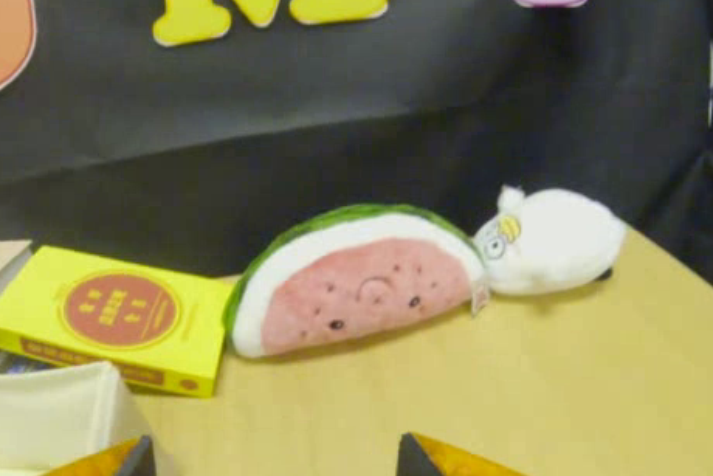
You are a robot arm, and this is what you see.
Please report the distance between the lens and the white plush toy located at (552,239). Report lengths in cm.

52.2 cm

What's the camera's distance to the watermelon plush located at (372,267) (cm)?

50.6 cm

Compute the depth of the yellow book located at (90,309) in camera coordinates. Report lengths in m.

0.513 m

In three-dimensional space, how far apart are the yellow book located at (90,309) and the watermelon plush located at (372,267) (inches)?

12.1 in

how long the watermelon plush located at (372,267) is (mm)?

276 mm

